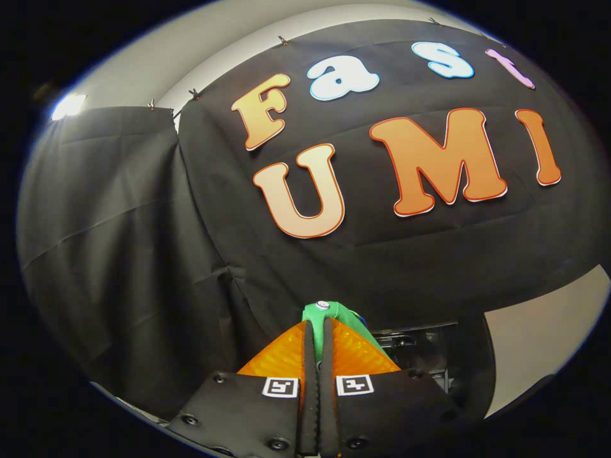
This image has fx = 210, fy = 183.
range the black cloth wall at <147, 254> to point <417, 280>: 937 millimeters
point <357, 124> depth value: 561 millimeters
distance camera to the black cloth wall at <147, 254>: 588 millimeters
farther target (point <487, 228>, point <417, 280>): Point <417, 280>
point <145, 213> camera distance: 620 millimeters
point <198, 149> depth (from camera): 802 millimeters
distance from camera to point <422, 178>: 518 millimeters
